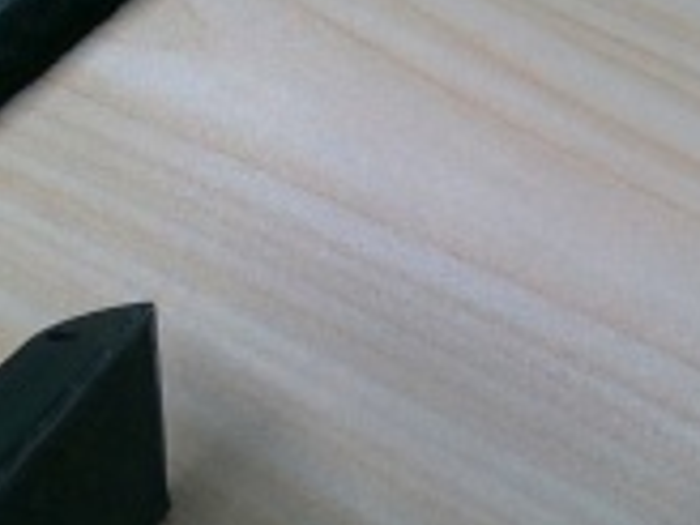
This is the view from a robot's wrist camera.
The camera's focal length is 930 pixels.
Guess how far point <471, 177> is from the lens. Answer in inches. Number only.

4.9

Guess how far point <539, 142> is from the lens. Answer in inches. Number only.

5.0

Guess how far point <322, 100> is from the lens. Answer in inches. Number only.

5.3

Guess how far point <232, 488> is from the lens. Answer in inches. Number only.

4.1

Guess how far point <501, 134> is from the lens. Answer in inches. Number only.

5.1

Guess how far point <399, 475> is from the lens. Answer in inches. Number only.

4.1

